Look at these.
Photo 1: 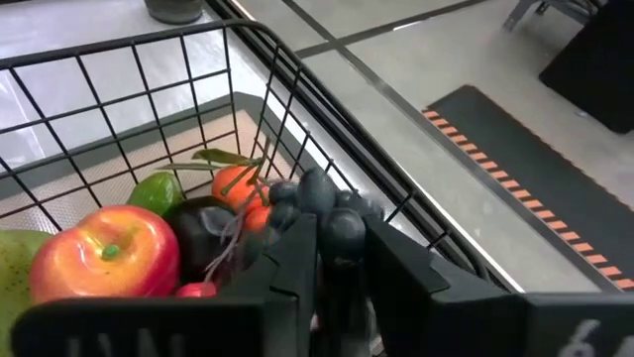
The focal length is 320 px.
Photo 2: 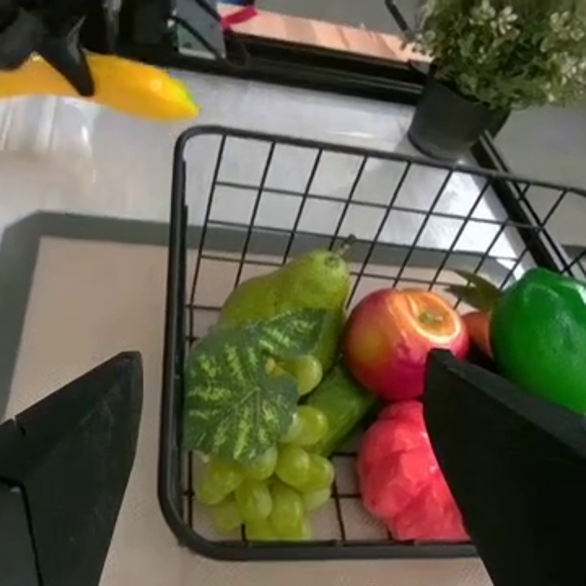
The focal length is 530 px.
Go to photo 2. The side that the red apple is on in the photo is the right.
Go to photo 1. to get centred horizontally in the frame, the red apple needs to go right.
